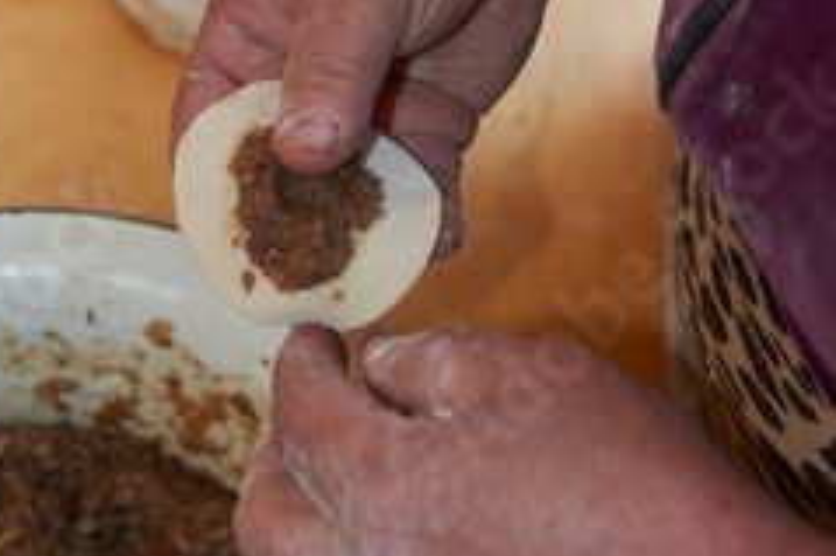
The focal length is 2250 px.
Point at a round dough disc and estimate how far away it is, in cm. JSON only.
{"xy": [372, 246], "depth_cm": 62.5}
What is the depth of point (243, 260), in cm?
61.8
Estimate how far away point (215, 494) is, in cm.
68.4
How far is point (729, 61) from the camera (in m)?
0.51
